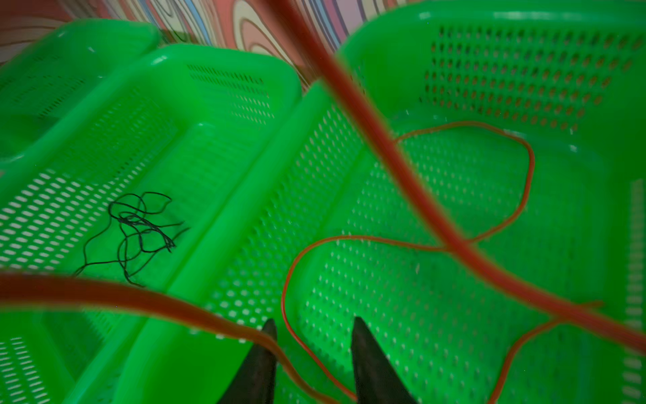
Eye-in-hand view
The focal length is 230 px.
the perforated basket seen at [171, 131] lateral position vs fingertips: left by 202 mm
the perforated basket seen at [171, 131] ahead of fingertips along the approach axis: 284 mm
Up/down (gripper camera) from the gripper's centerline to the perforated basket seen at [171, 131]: up
